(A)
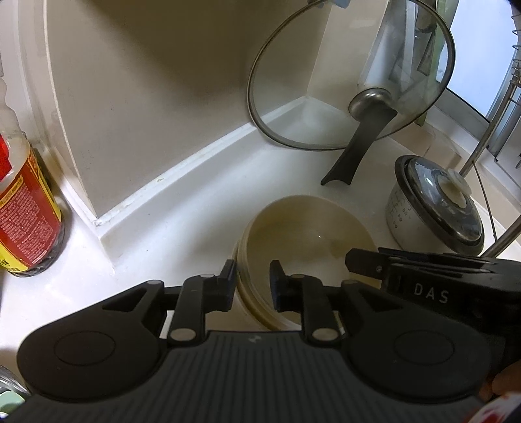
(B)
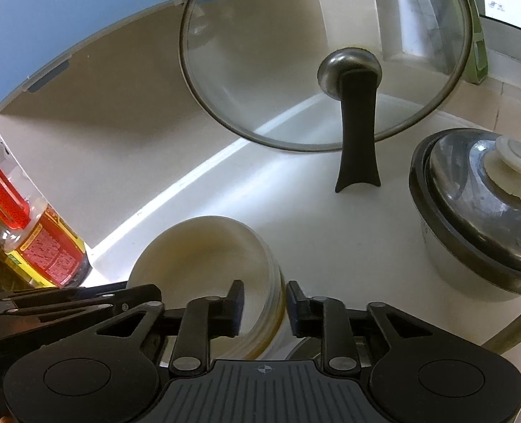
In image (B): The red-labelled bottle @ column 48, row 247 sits 27 cm from the camera.
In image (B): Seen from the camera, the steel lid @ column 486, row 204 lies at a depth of 14 cm.
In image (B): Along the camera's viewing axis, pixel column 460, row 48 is 22 cm out.
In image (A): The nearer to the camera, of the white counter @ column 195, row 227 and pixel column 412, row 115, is the white counter @ column 195, row 227.
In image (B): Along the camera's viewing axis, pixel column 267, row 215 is 33 cm out.
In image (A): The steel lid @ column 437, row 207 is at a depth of 25 cm.
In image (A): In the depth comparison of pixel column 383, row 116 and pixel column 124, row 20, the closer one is pixel column 124, row 20.
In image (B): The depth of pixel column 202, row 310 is 8 cm.
